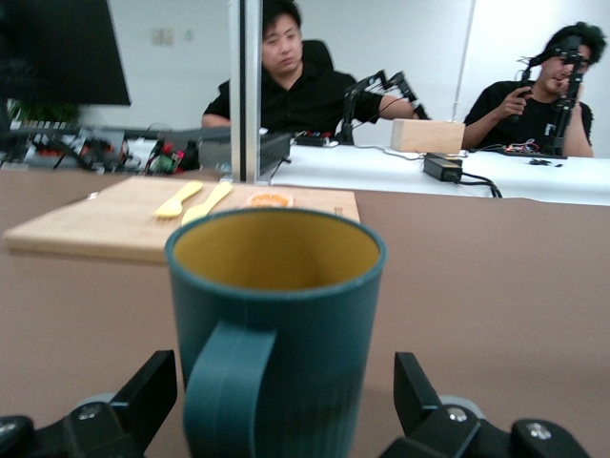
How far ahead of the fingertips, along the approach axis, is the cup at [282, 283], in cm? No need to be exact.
approximately 2 cm
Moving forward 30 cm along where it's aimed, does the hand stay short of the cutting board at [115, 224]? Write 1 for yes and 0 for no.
0
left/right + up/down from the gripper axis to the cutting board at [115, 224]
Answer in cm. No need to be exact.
left 18 cm; up 5 cm
